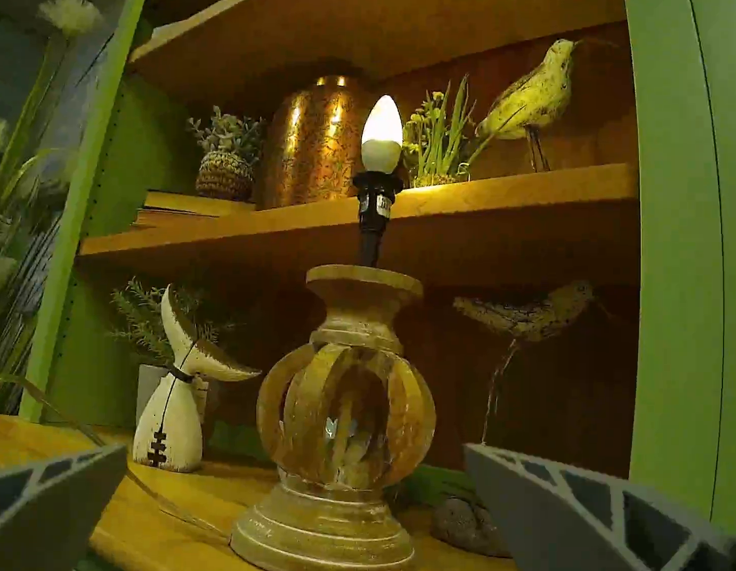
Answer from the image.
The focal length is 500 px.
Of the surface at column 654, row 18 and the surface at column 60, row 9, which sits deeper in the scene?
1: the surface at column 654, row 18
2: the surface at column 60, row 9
2

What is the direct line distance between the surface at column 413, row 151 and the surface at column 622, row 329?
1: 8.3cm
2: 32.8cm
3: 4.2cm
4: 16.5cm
2

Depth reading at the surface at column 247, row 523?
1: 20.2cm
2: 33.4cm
2

